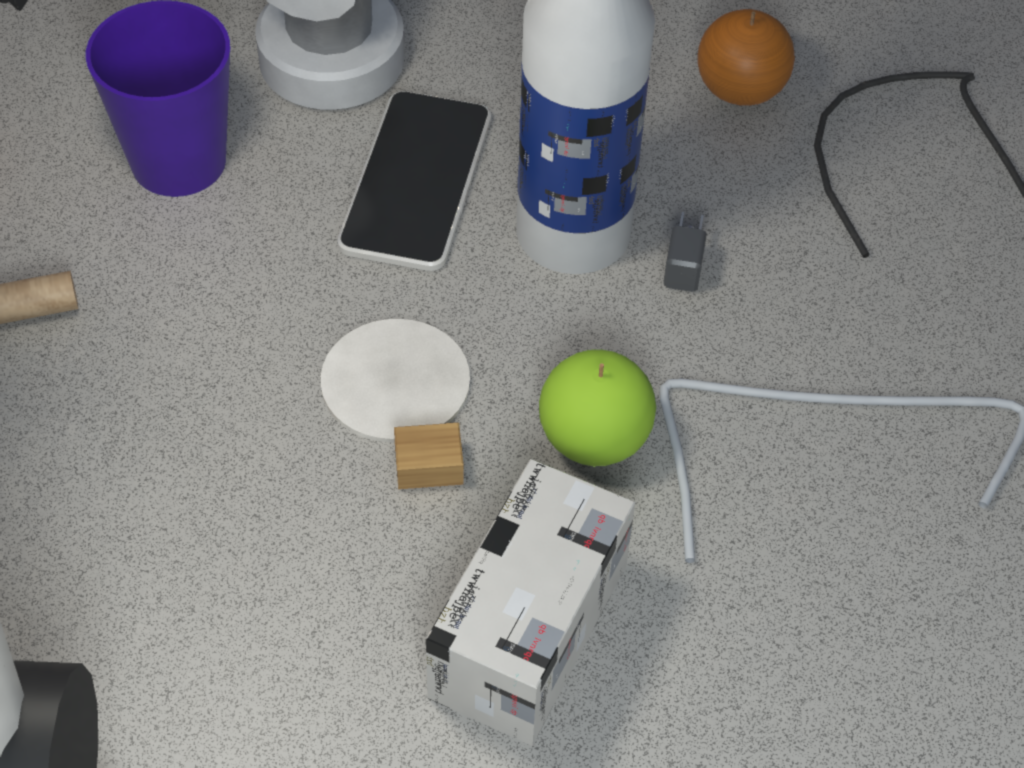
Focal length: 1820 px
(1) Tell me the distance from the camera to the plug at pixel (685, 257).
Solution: 114.9 cm from the camera.
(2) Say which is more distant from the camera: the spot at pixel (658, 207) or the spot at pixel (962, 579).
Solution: The spot at pixel (658, 207) is more distant.
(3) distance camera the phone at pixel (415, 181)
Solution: The phone at pixel (415, 181) sits about 121.0 cm away.
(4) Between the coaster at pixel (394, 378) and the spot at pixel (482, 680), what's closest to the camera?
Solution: The spot at pixel (482, 680) is closest.
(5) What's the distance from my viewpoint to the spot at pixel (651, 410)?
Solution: The depth is 105.8 cm.
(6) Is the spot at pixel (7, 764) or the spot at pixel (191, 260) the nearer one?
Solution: The spot at pixel (7, 764) is nearer the lens.
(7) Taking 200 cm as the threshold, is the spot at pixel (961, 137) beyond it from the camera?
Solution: no
